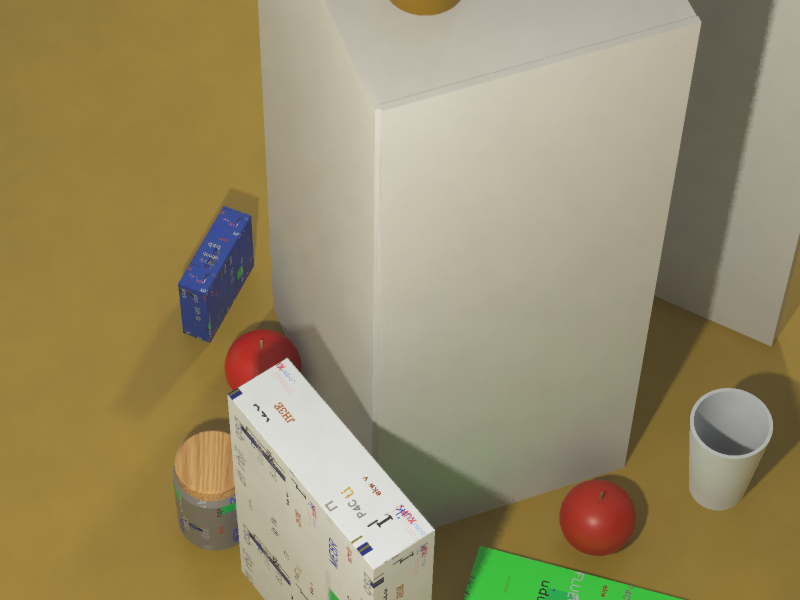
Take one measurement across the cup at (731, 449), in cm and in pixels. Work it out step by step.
Real span ≈ 6.1 cm
Edges: (689, 448), (764, 450)
Span in the image = √((764 − 689)² + (450 − 448)²) = 75 px
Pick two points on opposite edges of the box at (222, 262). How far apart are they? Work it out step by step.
Real span ≈ 11.8 cm
Edges: (183, 332), (249, 215)
Span in the image = √((249 − 183)² + (332 − 215)²) = 134 px
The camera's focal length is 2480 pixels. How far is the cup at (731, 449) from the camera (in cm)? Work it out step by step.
Distance = focal length × real span / span in the image = 2480 × 6.1 / 75 = 201.7 cm
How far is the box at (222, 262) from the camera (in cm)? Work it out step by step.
Distance = focal length × real span / span in the image = 2480 × 11.8 / 134 = 218.4 cm
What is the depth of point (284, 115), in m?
1.863
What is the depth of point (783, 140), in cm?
193.1
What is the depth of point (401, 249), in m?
1.697
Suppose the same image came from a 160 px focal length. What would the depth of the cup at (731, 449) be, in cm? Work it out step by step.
Distance = focal length × real span / span in the image = 160 × 6.1 / 75 = 13.0 cm
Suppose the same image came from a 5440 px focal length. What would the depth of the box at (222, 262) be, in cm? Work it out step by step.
Distance = focal length × real span / span in the image = 5440 × 11.8 / 134 = 479.0 cm
